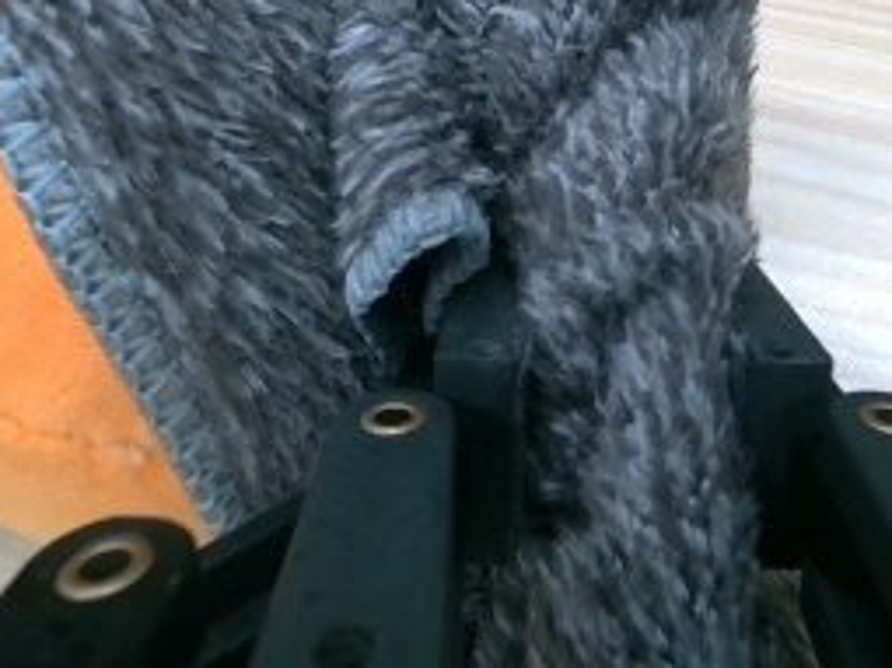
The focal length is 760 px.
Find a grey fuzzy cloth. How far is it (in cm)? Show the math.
Position in the image: (316, 99)
Opposite edges: (59, 275), (754, 239)
Size in the image = sqrt((754 - 59)^2 + (275 - 239)^2) = 696 px
Real size ≈ 8.0 cm
Depth = focal length * real size / size in the image = 760 * 8.0 / 696 = 8.7 cm
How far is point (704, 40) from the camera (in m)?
0.089
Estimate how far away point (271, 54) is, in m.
0.093
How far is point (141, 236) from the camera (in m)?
0.088
